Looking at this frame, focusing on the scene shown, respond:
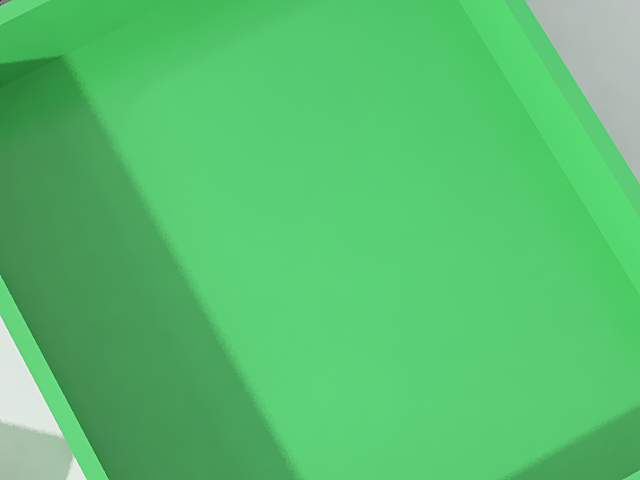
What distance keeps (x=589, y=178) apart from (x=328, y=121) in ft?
0.308

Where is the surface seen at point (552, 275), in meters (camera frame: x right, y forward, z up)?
(0.079, 0.728, -0.012)

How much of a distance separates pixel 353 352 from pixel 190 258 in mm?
64

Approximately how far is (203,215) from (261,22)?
7.3cm

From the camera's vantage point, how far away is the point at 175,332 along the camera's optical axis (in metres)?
0.722

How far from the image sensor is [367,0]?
2.483ft

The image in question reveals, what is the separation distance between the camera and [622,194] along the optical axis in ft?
2.258

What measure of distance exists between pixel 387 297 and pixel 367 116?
2.57 inches

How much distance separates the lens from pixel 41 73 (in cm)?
74.8

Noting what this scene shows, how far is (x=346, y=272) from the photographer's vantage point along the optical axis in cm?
72.8

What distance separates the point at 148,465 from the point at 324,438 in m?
0.059

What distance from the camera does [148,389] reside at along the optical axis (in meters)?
0.716

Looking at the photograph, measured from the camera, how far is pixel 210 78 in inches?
29.45

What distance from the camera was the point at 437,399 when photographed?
716 mm

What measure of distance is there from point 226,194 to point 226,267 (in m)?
0.026

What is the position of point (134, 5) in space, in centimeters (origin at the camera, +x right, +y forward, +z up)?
(-6.4, 74.3, 8.1)

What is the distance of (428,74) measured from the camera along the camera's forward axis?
0.749m

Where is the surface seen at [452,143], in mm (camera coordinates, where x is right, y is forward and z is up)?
(46, 742, 33)
